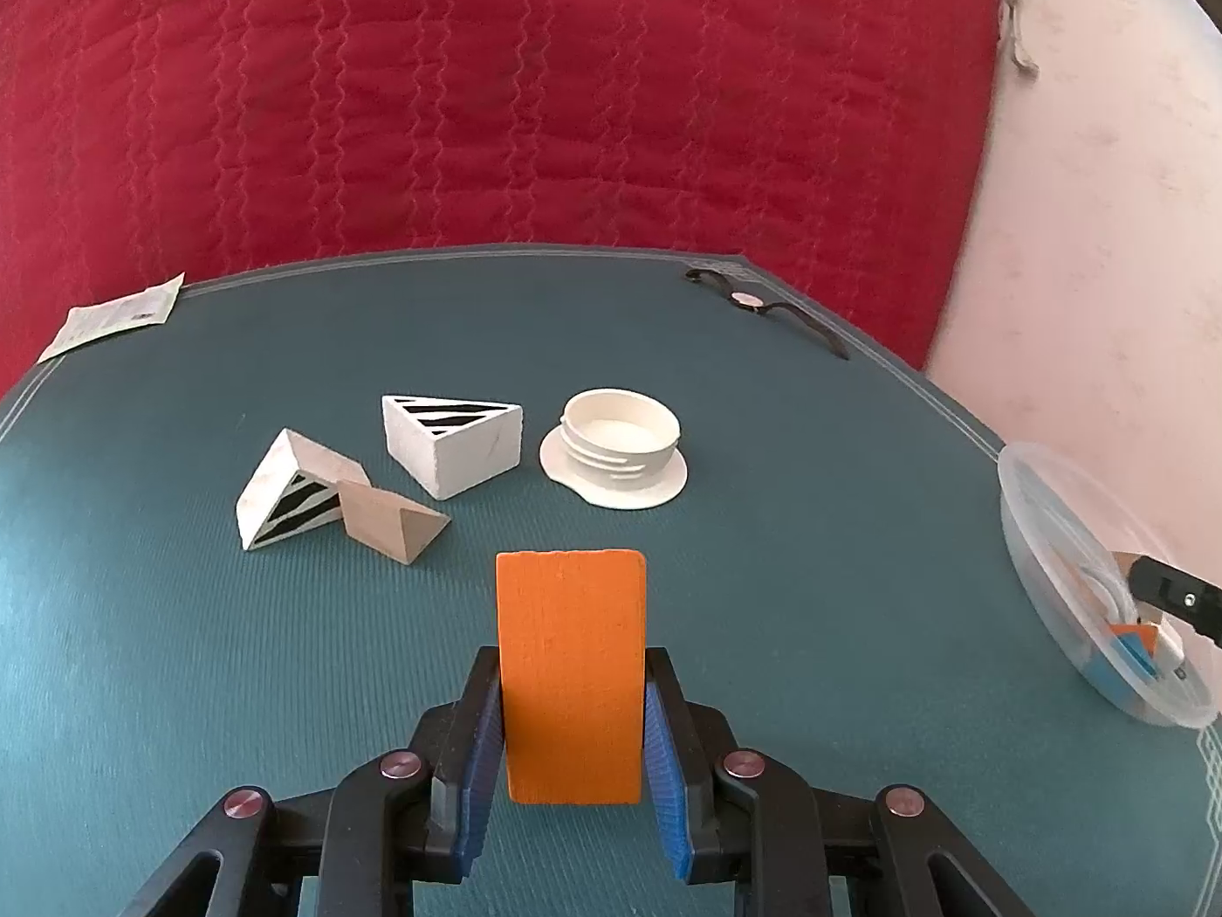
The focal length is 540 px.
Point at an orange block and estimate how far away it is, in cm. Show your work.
Pixel: (573, 611)
Edge pixels: (501, 677), (643, 677)
Size in pixels = 643 - 501 = 142 px
True size ≈ 2.9 cm
Depth = focal length × true size / size in pixels = 540 × 2.9 / 142 = 11.0 cm
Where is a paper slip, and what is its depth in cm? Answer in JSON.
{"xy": [146, 308], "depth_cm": 33.3}
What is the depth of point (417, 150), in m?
0.419
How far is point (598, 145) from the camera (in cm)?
46.9
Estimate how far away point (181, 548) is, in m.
0.171
